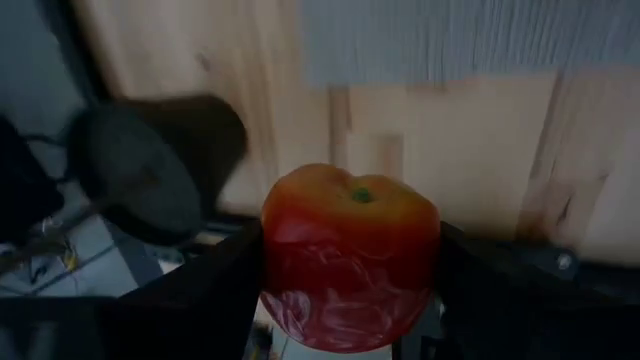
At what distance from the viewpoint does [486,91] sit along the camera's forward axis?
0.215 metres

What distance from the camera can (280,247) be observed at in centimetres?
8.8

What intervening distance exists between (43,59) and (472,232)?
1.382 ft

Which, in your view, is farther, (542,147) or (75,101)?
(75,101)

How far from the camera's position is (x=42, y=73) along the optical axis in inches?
12.19

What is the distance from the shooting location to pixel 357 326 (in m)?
0.088

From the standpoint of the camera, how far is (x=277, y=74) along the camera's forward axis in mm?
252

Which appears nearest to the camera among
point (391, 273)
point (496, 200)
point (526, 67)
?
point (391, 273)

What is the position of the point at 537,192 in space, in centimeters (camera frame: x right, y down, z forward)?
(16.1, 0.7, 24.0)

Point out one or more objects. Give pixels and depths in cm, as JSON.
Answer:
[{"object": "red-orange apple", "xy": [349, 249], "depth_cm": 8.2}]

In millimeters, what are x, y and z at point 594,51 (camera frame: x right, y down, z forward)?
(159, -77, 188)

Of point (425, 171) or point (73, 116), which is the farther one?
point (425, 171)

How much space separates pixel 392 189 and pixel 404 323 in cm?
3.8

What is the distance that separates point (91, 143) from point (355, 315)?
0.701 ft

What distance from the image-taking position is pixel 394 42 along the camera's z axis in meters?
0.216

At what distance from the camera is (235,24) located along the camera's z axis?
0.241 m

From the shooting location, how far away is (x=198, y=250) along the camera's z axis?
35.8 cm

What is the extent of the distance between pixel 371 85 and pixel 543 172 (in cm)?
13.9
